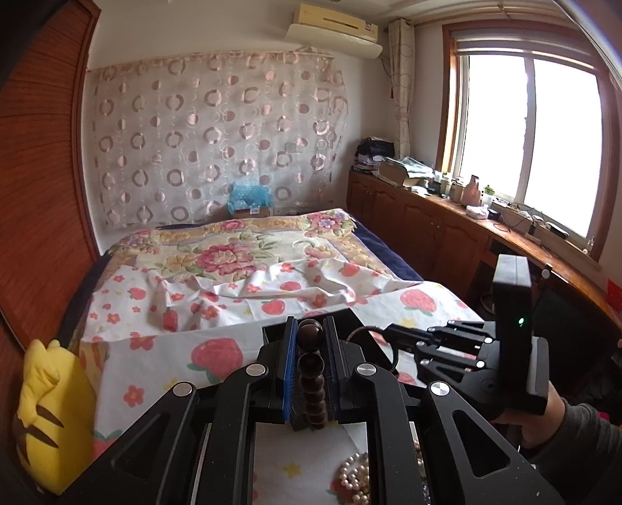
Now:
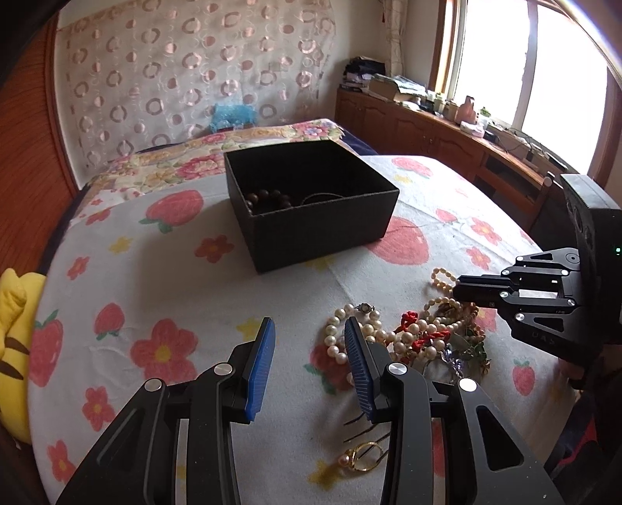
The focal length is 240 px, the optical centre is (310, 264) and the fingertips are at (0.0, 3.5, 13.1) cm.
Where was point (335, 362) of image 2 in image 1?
[345, 488]
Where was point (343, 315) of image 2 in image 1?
[352, 460]
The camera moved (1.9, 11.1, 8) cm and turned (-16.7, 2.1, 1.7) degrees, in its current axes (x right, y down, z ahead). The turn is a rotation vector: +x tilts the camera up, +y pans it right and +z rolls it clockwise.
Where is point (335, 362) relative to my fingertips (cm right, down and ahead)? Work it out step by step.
In image 1: (345, 488)
Lens distortion: too large to triangulate
Depth by eye ~ 14.5 cm
Right of the camera ~ 1.6 cm
Down from the camera ~ 6.3 cm
Offset = (right, down, depth) - fingertips = (1.6, 6.3, 14.5) - (0.0, 3.5, 13.1) = (1.6, 2.8, 1.4) cm
Would the fingertips close on that exact spot? no
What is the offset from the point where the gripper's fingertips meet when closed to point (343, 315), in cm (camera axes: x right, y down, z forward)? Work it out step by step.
In image 1: (352, 460)
Lens distortion: too large to triangulate
Depth by eye ~ 16.4 cm
Right of the camera = (x - centre x) * depth / focal length = (343 - 310) * 16.4 / 240 = 2.3 cm
Down from the camera = (y - centre y) * depth / focal length = (315 - 264) * 16.4 / 240 = 3.5 cm
Offset = (right, down, depth) - fingertips = (2.3, 3.5, 16.4) - (0.0, 3.5, 13.1) = (2.3, 0.0, 3.3) cm
Would the fingertips close on that exact spot? no
